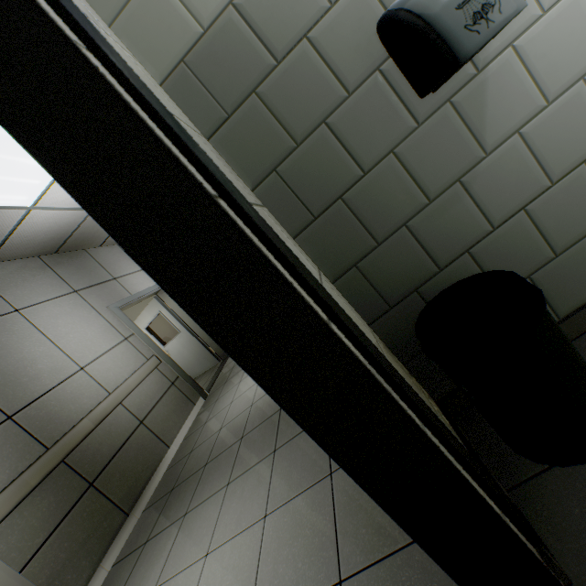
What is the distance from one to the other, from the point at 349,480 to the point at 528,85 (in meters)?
1.84

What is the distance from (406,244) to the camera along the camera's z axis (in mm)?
1195

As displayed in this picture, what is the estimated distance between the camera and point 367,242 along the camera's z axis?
1200mm

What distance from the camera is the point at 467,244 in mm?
1183

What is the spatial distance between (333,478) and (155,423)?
10.6 ft

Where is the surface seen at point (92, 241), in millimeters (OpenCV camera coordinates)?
(-3481, -900, 5098)

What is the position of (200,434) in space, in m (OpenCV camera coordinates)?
(-1.19, 1.81, 3.75)

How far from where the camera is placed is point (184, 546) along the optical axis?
2072mm

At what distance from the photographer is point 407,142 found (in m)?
1.10

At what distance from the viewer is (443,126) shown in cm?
108

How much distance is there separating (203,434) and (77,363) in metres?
1.80

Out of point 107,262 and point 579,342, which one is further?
point 107,262

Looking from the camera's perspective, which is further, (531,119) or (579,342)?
(579,342)

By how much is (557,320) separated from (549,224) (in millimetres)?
409

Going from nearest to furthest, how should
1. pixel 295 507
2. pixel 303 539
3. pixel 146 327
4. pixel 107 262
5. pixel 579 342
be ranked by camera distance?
1. pixel 579 342
2. pixel 303 539
3. pixel 295 507
4. pixel 107 262
5. pixel 146 327

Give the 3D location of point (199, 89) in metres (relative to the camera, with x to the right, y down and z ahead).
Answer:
(-0.35, -0.76, 1.09)

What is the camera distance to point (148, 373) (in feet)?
14.3

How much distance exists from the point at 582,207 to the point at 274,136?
1.21 meters

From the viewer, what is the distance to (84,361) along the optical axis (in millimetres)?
3746

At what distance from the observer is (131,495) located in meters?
3.14

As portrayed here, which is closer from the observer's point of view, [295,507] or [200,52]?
[200,52]

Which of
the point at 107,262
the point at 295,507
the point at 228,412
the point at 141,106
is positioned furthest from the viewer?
the point at 107,262

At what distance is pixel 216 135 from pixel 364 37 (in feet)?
2.05
